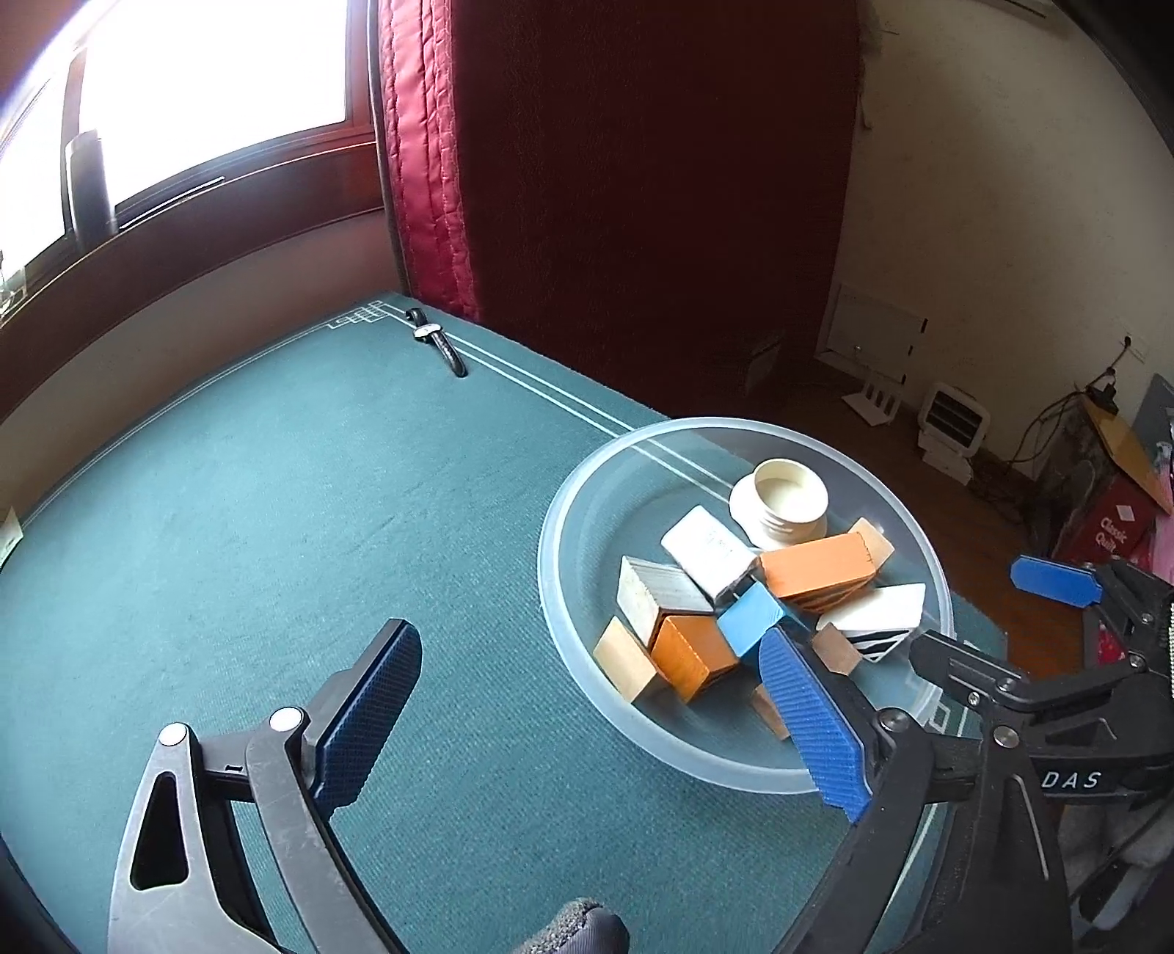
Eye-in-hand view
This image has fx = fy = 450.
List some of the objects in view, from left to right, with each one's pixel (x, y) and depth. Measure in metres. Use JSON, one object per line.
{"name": "black wristwatch", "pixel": [433, 333], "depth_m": 0.406}
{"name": "clear plastic bowl", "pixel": [621, 500], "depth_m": 0.266}
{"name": "natural wooden block", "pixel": [626, 663], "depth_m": 0.174}
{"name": "natural wooden block", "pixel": [648, 592], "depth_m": 0.181}
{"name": "natural wooden block", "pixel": [691, 652], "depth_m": 0.167}
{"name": "white block", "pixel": [705, 548], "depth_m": 0.219}
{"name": "blue block", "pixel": [744, 624], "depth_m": 0.194}
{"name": "natural wooden block", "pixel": [761, 701], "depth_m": 0.177}
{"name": "orange wooden block", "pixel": [800, 574], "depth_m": 0.209}
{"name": "natural wooden block", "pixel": [834, 649], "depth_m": 0.190}
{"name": "natural wooden block", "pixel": [880, 549], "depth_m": 0.221}
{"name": "white block", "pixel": [900, 607], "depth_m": 0.183}

